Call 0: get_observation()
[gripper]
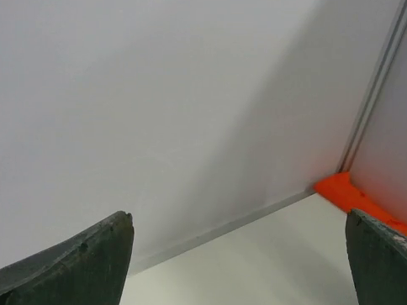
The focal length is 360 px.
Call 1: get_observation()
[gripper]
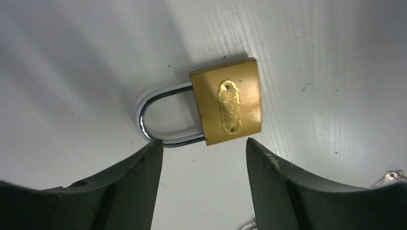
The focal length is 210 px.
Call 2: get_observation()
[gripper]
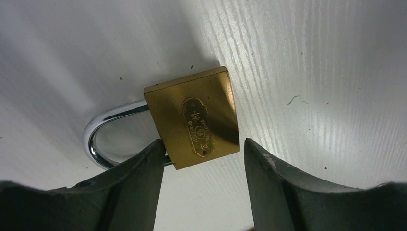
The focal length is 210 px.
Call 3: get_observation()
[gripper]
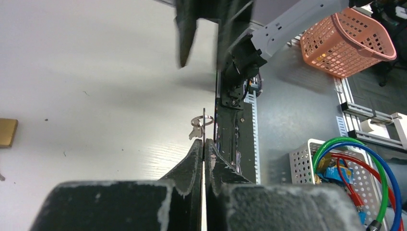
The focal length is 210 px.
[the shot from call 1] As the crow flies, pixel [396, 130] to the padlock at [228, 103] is 21.7 centimeters.
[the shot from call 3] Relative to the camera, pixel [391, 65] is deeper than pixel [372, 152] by 222.1 centimeters.
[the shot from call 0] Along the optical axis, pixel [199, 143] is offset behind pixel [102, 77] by 16.2 centimeters.
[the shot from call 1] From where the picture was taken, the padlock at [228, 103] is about 15.7 centimeters away.
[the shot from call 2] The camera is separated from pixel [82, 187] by 6.8 centimeters.
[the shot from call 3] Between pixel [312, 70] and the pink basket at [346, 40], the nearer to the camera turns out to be the pink basket at [346, 40].
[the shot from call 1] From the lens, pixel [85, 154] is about 17.6 centimeters away.
